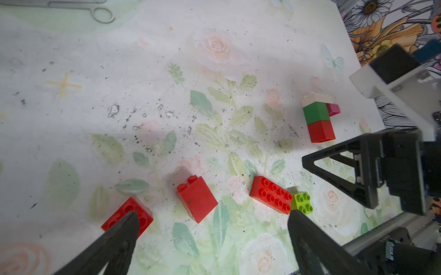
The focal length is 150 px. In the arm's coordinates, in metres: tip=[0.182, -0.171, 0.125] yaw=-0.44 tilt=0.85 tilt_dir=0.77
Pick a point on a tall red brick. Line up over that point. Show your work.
Tall red brick: pixel (196, 202)
Spot straight below the gripper: (186, 204)
Offset right in the picture: about 0.011 m
Offset up in the picture: about 0.002 m
Picture right, in the arm's axes = (cos(yaw), sin(yaw)) = (cos(-0.44), sin(-0.44)) = (0.905, -0.426)
Picture up, in the arm's axes = (-sin(yaw), cos(yaw)) = (0.426, 0.905)
Move = offset right * picture right + offset up * picture up = 0.011 * (0.905, -0.426) + 0.002 * (0.426, 0.905) = (0.011, -0.003) m
Goal = tip + move = (0.182, -0.171) + (0.011, -0.003) = (0.193, -0.174) m
Distance to move = sqrt(0.011^2 + (-0.003)^2) = 0.011 m
Lined up already (within 0.02 m)? 0.011 < 0.02, so yes
